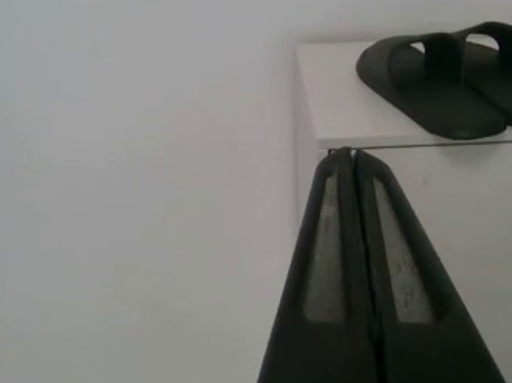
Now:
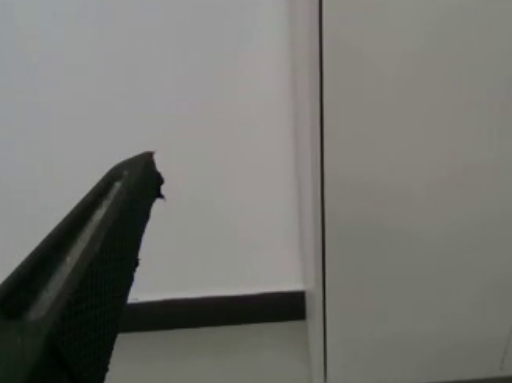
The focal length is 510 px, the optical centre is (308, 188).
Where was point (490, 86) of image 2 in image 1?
[477, 304]
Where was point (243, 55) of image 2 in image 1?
[249, 203]
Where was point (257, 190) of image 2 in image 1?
[258, 310]
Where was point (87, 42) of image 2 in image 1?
[102, 194]
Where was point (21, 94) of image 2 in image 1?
[37, 236]
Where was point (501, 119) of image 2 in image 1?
[486, 326]
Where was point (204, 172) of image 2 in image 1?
[209, 297]
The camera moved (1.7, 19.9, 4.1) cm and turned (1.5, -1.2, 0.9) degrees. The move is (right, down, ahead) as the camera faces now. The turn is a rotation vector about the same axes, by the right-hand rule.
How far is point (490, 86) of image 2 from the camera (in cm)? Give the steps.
Match in image 1: (477, 304)
Lens distortion: small
Corrected for the turn = (477, 304) rotated by (-1.5, 1.2, -0.9) degrees = (492, 316)
Disparity in y = 316 - 86 = 230 px
Pixels from centre = 316 - 188 = 128 px
Depth = (focal length * move down - pixels from centre * move ahead) / disparity = (510 * 19.9 - 128 * 4.1) / 230 = (10149 - 524.8) / 230 = 9624.2 / 230 = 41.8 cm
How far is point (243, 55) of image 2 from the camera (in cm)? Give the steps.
Match in image 1: (249, 203)
Lens distortion: small
Corrected for the turn = (249, 203) rotated by (-1.5, 1.2, -0.9) degrees = (260, 217)
Disparity in y = 217 - 55 = 162 px
Pixels from centre = 217 - 188 = 29 px
Depth = (focal length * move down - pixels from centre * move ahead) / disparity = (510 * 19.9 - 29 * 4.1) / 162 = (10149 - 118.9) / 162 = 10030.1 / 162 = 61.9 cm
